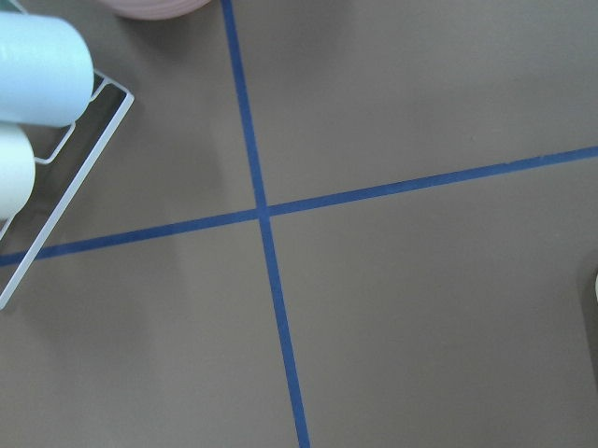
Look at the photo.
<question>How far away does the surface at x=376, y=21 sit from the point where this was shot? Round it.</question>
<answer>about 41 centimetres</answer>
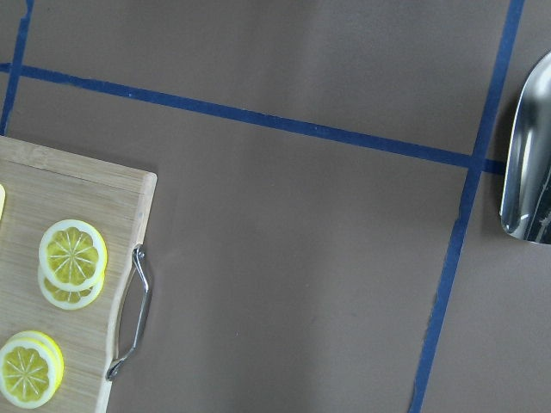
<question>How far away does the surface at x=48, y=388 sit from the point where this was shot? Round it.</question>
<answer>about 33 centimetres</answer>
